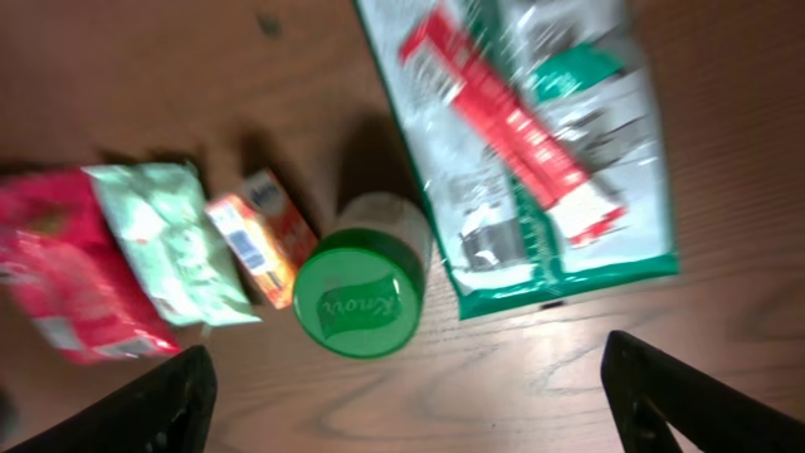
Q1. Which is closer to your fingertips, the green package @ (149, 194) or the green-lidded jar?
A1. green-lidded jar

